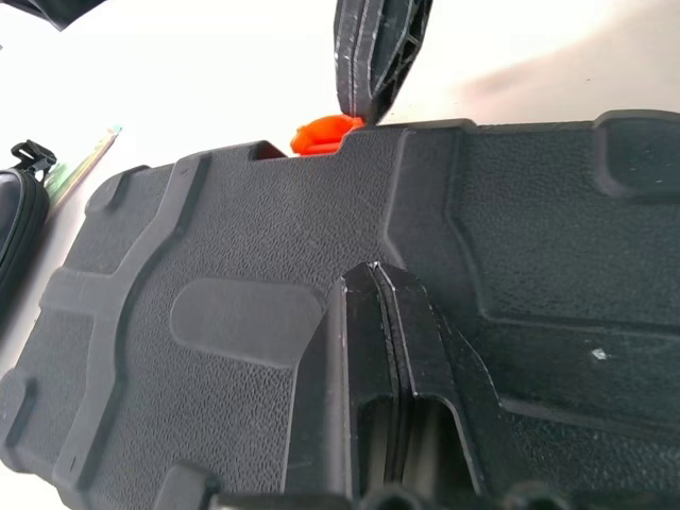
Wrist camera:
Operator: Determine the distance from pixel (x=176, y=261) to pixel (x=568, y=79). Answer in millimeters.
Robot: 170 mm
Operator: Give an estimate of the distance between pixel (x=113, y=390) and pixel (x=375, y=378). Answer in millimeters.
Robot: 116 mm
Operator: Relative to the camera, is pixel (x=217, y=164) nearer than pixel (x=504, y=323)? Answer yes or no.
Robot: no
Operator: Please estimate how far pixel (x=504, y=323) lies from pixel (x=217, y=164). Answer in millimeters.
Robot: 115 mm
Operator: Taking 70 mm as the threshold, is pixel (x=176, y=261) beyond it from the camera? Answer yes or no.
Robot: yes
Operator: Is pixel (x=634, y=274) less than 48 mm away from where the picture was taken? Answer yes or no.
Robot: no
Operator: Give the depth of pixel (x=375, y=378) relative to the camera. Answer in millimeters.
Robot: 60 mm
